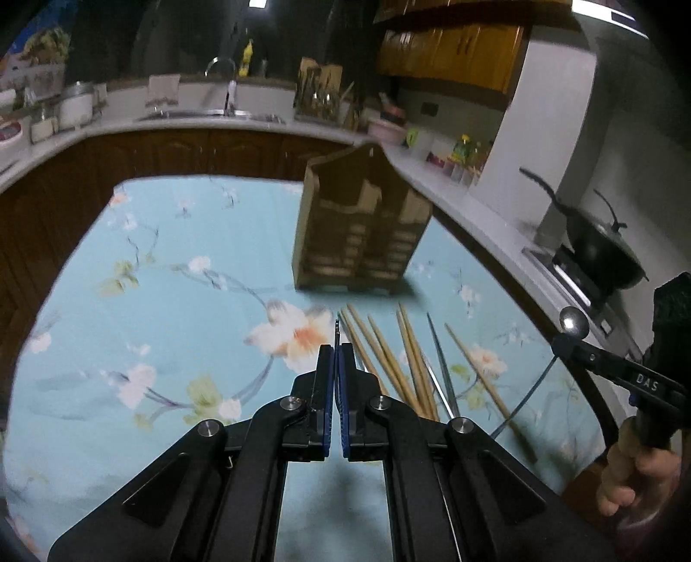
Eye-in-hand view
- Please report how much more distance separates the camera from the point at (273, 202) than from the wooden slatted utensil holder near (363, 234).
- 21 cm
- does the blue floral cloth near (173, 281) exceed 70 cm in distance from the camera
Return a boolean.
- False
- how much deeper in the frame is the point at (149, 435) than the point at (296, 455)
- 8 cm
- Depth to the point at (305, 479), please.
- 17 cm
- Estimate the distance from the camera to the point at (513, 313).
- 43 cm
- Range to the point at (445, 445)?
- 6 cm
